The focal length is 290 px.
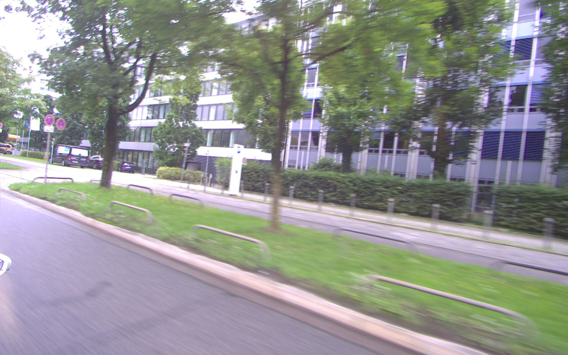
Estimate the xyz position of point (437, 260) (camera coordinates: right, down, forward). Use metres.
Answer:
(3.13, 1.49, 5.99)

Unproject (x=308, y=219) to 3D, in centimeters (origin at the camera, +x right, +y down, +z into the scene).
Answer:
(81, 114, 1024)

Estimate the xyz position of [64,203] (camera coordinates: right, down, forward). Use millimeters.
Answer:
(-6322, 493, 8373)

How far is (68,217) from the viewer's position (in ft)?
24.8

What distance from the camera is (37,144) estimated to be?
54959 mm

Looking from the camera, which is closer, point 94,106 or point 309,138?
point 94,106

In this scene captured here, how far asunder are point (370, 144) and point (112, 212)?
707 inches

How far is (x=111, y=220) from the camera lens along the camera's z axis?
6901mm

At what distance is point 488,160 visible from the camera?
2100 centimetres

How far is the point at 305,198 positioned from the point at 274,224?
40.7ft

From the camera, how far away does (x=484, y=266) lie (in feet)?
19.3

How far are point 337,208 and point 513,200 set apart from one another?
8.21 m

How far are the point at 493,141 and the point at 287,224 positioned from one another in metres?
19.7

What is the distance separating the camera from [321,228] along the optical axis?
8699 mm

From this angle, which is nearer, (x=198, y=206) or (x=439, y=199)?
(x=198, y=206)

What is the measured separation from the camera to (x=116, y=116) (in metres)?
12.0

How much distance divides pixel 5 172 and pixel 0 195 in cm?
1256

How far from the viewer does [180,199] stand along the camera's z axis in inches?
497

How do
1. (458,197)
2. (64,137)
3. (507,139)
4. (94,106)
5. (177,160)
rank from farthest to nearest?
(64,137), (177,160), (507,139), (458,197), (94,106)

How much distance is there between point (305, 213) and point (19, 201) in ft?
31.5

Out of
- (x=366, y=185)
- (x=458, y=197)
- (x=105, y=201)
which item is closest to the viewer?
(x=105, y=201)

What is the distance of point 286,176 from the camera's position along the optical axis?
1985 cm

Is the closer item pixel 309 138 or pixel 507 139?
pixel 507 139
